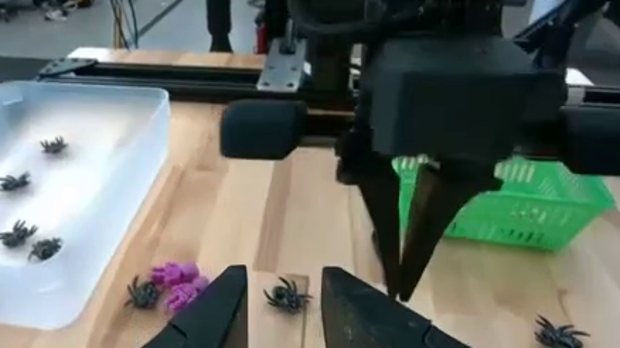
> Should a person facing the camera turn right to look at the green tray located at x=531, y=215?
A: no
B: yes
A: no
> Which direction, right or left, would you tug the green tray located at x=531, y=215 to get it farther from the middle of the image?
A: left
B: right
B: right
